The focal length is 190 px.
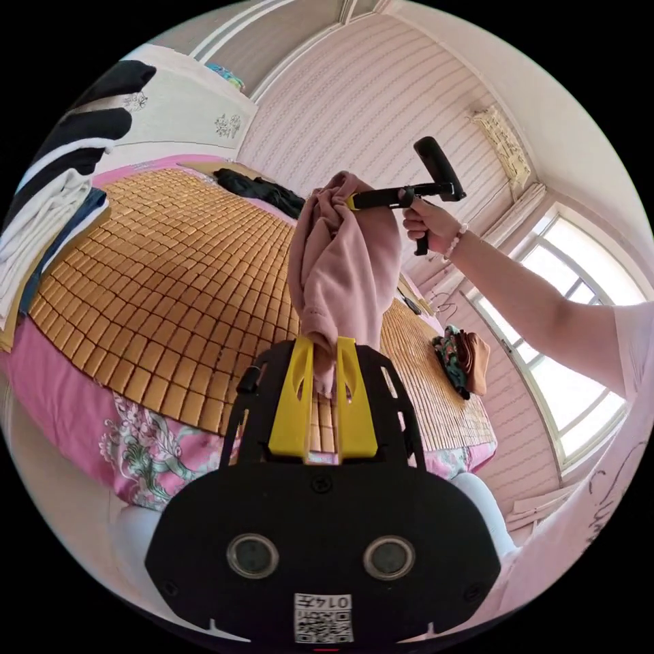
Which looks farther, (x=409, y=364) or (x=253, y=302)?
(x=409, y=364)

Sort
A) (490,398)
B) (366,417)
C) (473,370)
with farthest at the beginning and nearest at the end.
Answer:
(490,398) → (473,370) → (366,417)

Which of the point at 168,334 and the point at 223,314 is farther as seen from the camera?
the point at 223,314

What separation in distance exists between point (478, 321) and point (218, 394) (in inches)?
91.88

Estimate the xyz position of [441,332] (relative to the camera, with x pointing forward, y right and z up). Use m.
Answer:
(1.364, 0.891, 0.017)

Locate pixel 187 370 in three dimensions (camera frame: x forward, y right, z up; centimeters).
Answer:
(20.8, -18.3, -4.7)

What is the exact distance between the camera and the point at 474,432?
675 millimetres

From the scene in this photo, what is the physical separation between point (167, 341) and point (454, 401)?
97.7 centimetres

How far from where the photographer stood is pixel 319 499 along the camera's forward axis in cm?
4.2

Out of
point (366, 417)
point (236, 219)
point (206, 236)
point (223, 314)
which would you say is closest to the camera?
point (366, 417)

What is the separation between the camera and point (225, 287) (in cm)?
33.2

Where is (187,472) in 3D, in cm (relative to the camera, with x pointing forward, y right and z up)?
(14.1, -15.3, -14.9)

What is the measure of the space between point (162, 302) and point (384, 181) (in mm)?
2024

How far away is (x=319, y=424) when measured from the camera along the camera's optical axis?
0.288 metres

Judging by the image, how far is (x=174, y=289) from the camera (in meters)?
0.253

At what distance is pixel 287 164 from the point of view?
1297 millimetres

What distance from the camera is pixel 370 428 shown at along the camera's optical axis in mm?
68

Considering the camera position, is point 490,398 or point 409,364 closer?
point 409,364

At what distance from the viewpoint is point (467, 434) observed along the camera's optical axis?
2.004 feet

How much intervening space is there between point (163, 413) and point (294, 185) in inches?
77.20

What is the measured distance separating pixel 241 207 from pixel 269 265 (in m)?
0.399

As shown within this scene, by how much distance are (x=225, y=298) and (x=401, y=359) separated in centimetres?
56.2

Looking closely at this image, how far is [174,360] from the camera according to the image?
0.202 m
